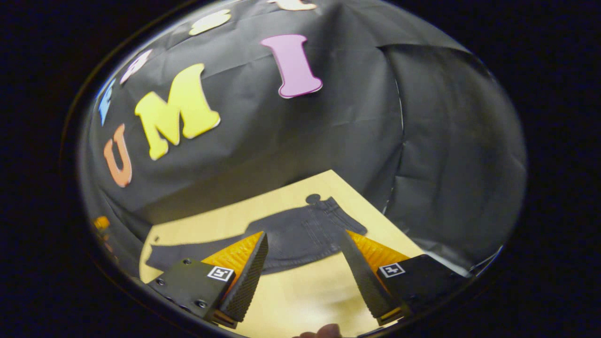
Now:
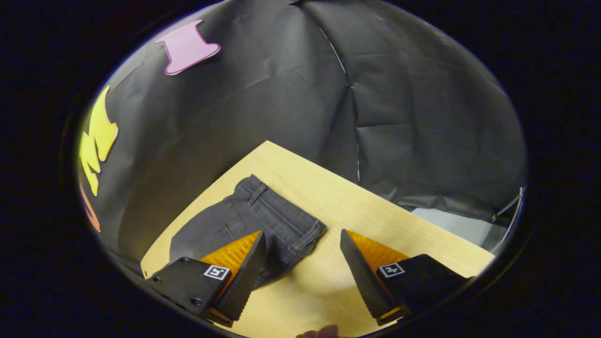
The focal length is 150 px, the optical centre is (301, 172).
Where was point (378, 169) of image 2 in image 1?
[403, 210]
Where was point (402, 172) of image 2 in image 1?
[422, 218]
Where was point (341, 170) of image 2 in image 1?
[371, 204]
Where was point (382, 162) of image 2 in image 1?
[409, 205]
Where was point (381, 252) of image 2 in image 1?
on the gripper
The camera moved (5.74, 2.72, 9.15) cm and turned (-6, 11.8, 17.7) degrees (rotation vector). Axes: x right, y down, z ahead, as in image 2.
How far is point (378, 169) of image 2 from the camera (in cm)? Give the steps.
In image 1: (403, 210)
Lens distortion: too large to triangulate
Depth ≈ 79.4 cm
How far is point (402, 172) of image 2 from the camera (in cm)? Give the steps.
In image 1: (422, 218)
Lens distortion: too large to triangulate
Depth ≈ 71.7 cm
